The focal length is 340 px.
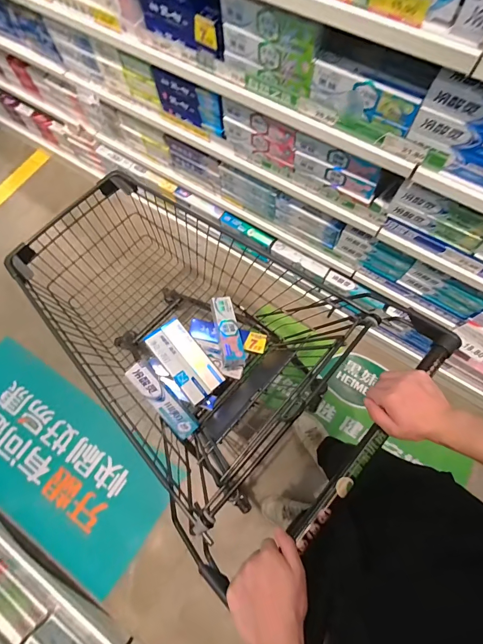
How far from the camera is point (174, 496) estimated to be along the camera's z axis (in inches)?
21.31

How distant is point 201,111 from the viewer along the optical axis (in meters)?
0.992

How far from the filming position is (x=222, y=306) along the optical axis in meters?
1.006

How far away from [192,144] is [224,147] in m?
0.149

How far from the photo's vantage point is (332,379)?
1409 mm

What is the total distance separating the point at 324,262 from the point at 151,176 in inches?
33.04

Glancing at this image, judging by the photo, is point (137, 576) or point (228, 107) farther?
point (137, 576)

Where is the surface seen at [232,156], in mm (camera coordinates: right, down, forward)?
(-29, -518, 1060)

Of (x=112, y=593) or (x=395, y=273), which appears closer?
(x=395, y=273)

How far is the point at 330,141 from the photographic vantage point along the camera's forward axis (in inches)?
32.12

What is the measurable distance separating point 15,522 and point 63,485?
238mm

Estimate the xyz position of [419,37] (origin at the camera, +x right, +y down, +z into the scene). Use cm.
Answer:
(28.5, -45.6, 54.5)

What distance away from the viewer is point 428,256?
3.049 ft

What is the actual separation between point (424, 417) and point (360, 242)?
0.736 m

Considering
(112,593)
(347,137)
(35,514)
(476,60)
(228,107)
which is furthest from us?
(35,514)

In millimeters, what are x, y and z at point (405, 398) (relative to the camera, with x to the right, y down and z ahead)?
(219, 102, 455)

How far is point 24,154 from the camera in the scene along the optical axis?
2041 millimetres

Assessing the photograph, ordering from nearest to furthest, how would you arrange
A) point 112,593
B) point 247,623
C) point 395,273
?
point 247,623, point 395,273, point 112,593

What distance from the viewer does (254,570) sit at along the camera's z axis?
415 millimetres

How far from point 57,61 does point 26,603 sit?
1.792 metres

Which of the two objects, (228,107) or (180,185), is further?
(180,185)

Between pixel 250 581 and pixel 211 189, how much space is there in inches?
47.19

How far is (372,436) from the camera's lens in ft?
1.595
